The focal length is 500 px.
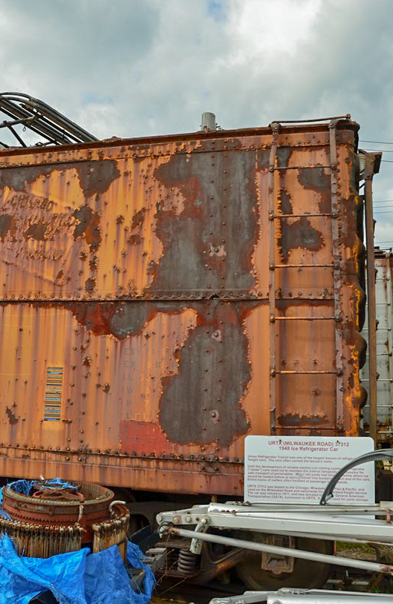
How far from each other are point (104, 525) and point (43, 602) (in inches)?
24.5

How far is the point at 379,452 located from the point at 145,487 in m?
2.59

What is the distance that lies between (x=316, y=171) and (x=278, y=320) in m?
1.54

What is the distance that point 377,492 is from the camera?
15.3 ft

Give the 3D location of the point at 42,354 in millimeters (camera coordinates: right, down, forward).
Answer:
(-1650, 561, 5305)

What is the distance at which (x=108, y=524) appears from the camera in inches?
146

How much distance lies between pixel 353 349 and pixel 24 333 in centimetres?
344

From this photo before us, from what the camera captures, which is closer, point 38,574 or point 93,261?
point 38,574

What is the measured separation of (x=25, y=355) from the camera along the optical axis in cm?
536

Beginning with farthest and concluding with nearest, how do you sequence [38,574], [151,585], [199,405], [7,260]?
[7,260] > [199,405] > [151,585] > [38,574]

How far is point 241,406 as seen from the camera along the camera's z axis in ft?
15.3

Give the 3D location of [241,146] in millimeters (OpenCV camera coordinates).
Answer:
(465, -1599, 5099)

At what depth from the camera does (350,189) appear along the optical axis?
15.7 feet

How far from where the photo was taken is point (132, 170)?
5376mm

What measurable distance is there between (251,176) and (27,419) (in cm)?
345

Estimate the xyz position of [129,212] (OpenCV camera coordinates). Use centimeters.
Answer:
(-71, -96, 529)

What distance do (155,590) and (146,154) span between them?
4.54m

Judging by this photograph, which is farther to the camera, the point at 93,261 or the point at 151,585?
the point at 93,261

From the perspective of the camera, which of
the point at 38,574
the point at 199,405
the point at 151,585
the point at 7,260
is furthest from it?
the point at 7,260

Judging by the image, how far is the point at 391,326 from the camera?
28.9 ft

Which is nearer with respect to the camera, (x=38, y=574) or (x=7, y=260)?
(x=38, y=574)

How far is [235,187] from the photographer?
5053mm

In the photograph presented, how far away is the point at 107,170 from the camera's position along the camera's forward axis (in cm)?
546
